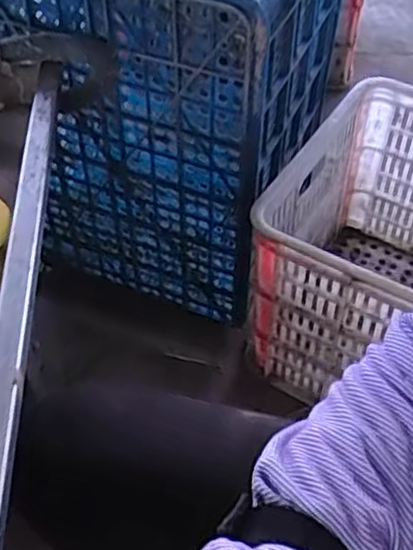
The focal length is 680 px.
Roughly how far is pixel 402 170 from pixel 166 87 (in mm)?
403

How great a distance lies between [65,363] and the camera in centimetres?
93.5

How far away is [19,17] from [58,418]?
1.430 feet

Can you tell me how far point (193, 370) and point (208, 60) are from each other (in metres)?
0.447

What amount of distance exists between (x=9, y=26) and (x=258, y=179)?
31.7 cm

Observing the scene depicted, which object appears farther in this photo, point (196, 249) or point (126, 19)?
point (196, 249)

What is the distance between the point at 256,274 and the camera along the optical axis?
79.1 cm

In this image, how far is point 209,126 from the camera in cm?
71.1

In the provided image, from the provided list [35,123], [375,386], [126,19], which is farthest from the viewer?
[126,19]

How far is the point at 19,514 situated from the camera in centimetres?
47.4

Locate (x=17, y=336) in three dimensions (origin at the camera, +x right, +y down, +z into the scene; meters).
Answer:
(-0.126, 0.041, 0.456)

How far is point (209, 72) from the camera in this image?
0.656 meters

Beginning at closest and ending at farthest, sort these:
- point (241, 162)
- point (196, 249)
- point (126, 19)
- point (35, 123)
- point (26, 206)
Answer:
point (26, 206)
point (35, 123)
point (126, 19)
point (241, 162)
point (196, 249)

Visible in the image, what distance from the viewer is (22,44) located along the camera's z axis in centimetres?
62.2

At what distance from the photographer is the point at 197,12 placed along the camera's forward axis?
0.616 meters

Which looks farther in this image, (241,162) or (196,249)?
(196,249)

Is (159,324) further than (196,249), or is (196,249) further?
(159,324)

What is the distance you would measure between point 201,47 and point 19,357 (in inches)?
13.89

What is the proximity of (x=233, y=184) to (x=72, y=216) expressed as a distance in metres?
0.257

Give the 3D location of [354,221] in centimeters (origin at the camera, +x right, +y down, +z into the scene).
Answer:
(22.7, -8.3, 104.1)

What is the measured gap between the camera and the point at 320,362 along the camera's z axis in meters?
0.833

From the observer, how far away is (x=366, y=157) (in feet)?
3.103

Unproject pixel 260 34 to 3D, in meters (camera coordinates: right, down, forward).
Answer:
(0.049, -0.220, 0.610)
